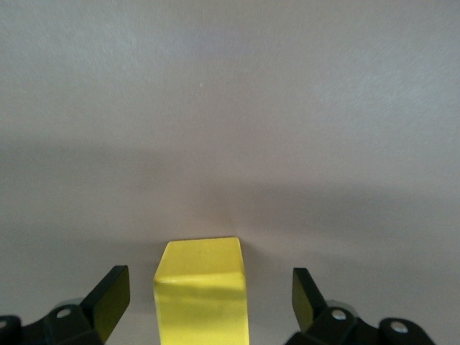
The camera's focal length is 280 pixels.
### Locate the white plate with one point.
I can't answer that: there isn't a white plate in the photo.

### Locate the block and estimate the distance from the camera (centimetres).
(202, 290), 14.7 cm

